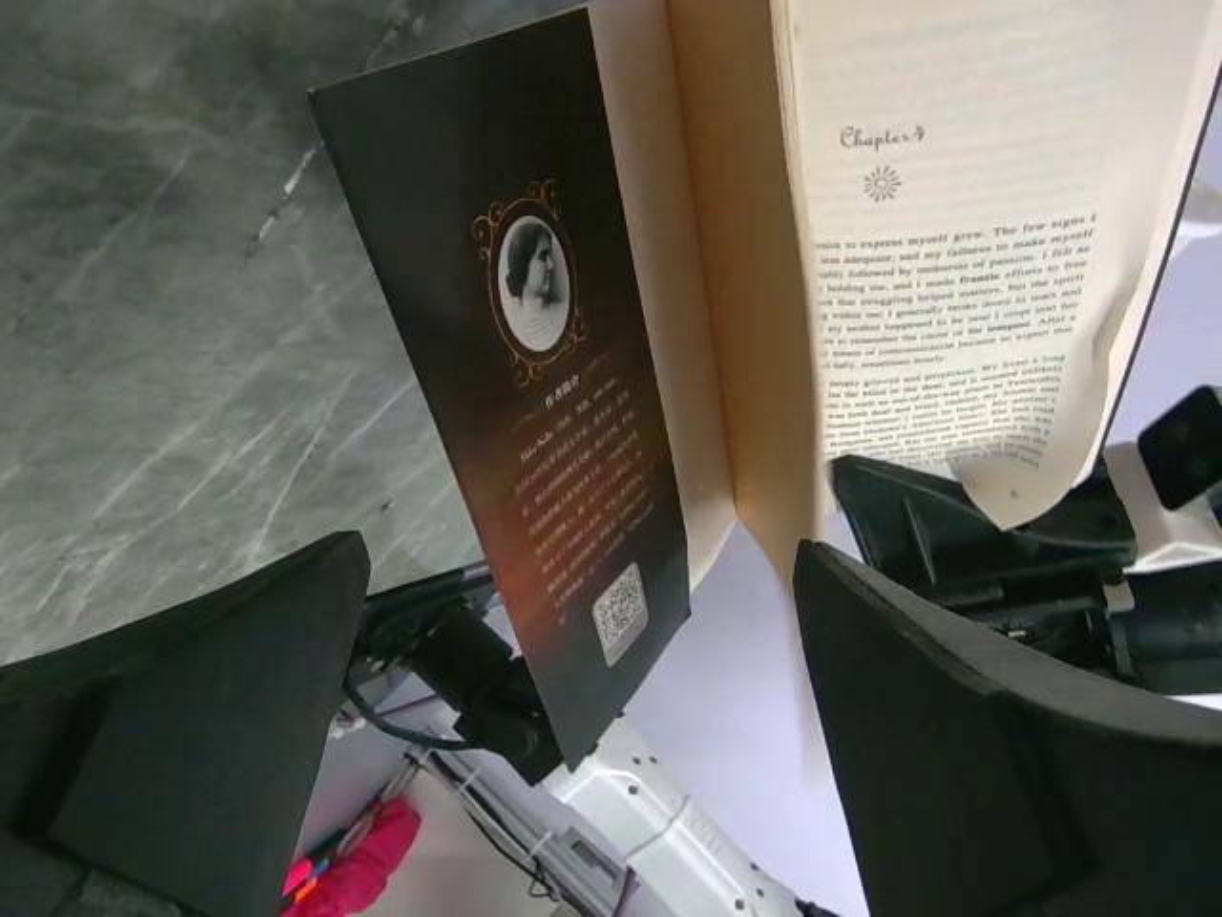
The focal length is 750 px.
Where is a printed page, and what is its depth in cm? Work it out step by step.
Pixel: (955, 249)
Edges: (802, 265), (1161, 265)
Apparent size = 1161 - 802 = 359 px
True size ≈ 9.7 cm
Distance from the camera = focal length × true size / apparent size = 750 × 9.7 / 359 = 20.3 cm
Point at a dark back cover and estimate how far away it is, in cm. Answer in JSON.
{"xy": [554, 383], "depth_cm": 19.1}
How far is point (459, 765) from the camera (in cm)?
87.2
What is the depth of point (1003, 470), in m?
0.279
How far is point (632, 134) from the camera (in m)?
0.190
